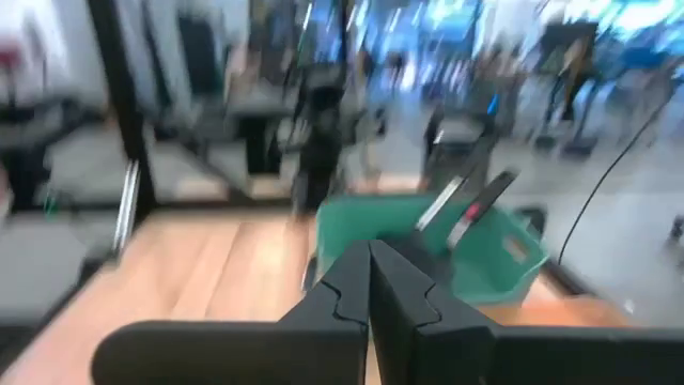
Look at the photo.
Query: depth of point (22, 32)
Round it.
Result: 3.30m
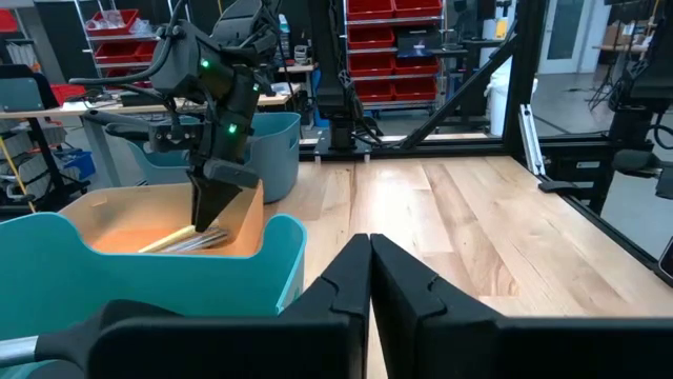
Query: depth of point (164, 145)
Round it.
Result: 0.39m
